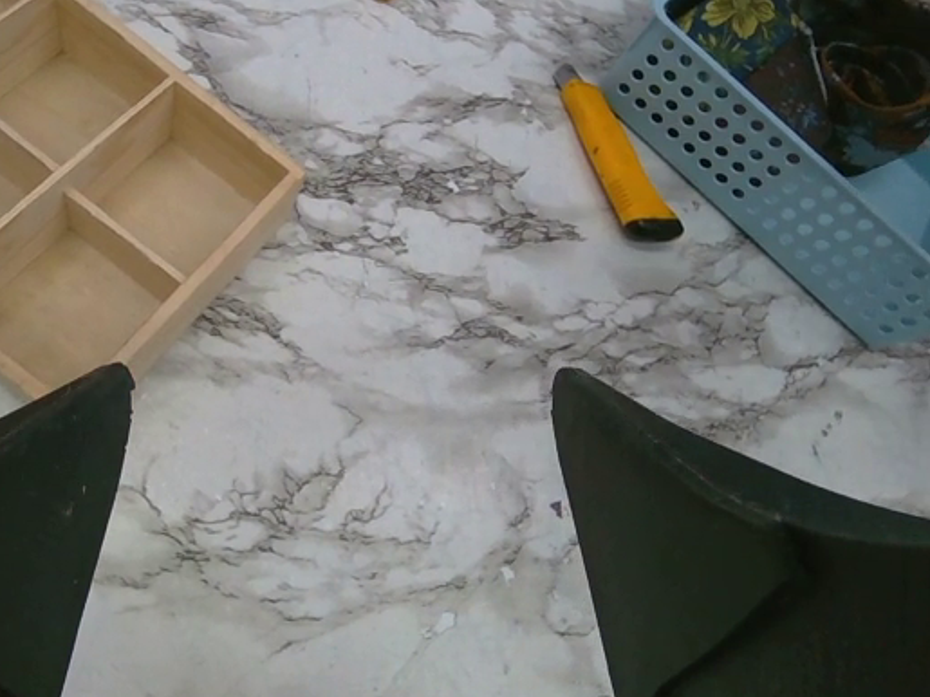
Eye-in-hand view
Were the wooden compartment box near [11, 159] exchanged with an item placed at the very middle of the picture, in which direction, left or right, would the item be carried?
left
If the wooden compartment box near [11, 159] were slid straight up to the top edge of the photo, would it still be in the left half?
yes
